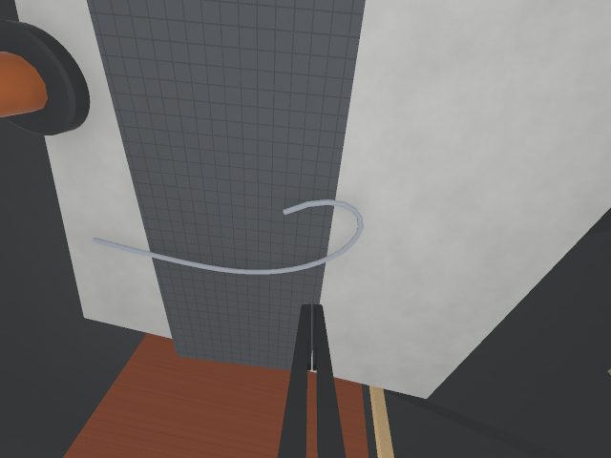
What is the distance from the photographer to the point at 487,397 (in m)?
1.49

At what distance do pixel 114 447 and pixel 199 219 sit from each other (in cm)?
53.1

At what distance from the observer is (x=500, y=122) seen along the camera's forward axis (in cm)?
24.7

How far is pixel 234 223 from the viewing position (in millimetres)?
322

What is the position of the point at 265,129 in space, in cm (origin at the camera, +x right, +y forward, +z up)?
(-3.8, 26.5, 9.5)

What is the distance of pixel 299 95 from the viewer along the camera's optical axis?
0.813 feet

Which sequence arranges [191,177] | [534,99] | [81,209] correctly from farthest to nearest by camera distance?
1. [81,209]
2. [191,177]
3. [534,99]

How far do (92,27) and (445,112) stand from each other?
0.31 meters

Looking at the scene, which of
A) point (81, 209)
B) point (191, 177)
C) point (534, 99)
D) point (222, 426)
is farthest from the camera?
point (222, 426)

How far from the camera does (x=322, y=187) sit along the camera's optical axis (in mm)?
290

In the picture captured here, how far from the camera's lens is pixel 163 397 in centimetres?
61.9

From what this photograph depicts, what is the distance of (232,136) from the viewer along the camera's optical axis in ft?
0.89

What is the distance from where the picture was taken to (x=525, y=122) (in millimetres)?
245

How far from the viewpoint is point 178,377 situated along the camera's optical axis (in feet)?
2.17

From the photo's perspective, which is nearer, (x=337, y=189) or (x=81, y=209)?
(x=337, y=189)

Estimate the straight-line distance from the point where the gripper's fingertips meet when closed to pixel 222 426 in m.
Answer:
0.64

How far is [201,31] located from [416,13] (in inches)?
6.71

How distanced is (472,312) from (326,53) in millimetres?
350

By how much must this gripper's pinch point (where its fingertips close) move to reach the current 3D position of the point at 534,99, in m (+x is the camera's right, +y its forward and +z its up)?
(0.190, 0.100, 0.147)

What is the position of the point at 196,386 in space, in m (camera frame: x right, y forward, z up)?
(-0.257, 0.655, -0.371)

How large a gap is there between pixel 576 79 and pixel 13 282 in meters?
1.96

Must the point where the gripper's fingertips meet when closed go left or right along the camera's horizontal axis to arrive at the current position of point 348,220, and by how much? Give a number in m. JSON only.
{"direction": "right", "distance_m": 0.045}

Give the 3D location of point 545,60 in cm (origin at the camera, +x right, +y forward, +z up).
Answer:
(19.1, 22.1, 13.4)

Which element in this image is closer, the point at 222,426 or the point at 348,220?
the point at 348,220

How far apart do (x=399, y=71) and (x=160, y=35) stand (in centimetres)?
20.1

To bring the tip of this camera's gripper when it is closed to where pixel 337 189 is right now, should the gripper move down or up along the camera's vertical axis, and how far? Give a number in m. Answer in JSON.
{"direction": "up", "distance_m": 0.079}

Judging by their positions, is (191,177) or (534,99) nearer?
(534,99)
